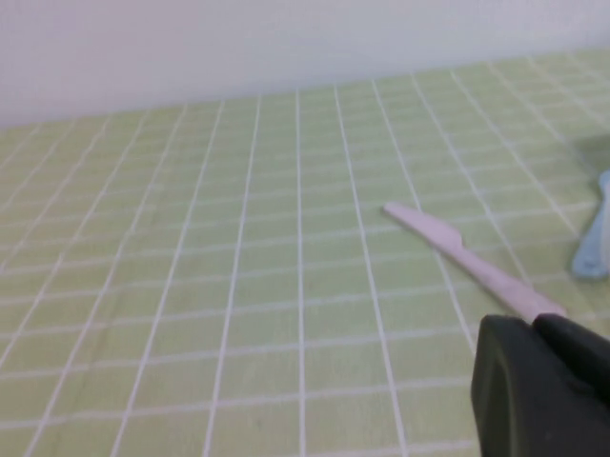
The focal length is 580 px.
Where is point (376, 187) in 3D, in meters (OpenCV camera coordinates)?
(0.056, -0.038, 0.466)

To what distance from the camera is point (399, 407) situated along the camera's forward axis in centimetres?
27.5

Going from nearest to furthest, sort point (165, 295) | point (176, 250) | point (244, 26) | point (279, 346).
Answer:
point (279, 346) < point (165, 295) < point (176, 250) < point (244, 26)

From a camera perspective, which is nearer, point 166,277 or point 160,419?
point 160,419

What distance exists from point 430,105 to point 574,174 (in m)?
0.199

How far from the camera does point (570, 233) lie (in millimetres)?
375

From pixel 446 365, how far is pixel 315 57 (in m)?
0.484

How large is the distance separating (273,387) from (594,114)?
401 millimetres

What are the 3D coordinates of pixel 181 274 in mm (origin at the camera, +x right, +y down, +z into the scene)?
(-86, 28, 398)

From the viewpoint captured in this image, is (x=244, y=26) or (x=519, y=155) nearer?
(x=519, y=155)

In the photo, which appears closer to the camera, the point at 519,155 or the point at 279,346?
the point at 279,346

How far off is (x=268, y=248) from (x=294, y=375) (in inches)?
5.00

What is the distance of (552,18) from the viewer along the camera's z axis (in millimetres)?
675

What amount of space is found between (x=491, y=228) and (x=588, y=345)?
305mm

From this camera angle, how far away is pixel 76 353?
34.4 centimetres

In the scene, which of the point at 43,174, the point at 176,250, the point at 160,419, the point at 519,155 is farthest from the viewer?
the point at 43,174

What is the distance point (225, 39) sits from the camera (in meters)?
0.674

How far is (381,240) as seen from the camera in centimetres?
39.8

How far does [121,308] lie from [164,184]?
179mm

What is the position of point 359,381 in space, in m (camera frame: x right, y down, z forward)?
(0.027, 0.075, 0.293)

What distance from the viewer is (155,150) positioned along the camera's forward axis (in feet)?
1.963

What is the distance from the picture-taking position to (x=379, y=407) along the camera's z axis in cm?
27.7

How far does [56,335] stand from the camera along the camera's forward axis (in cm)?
36.1
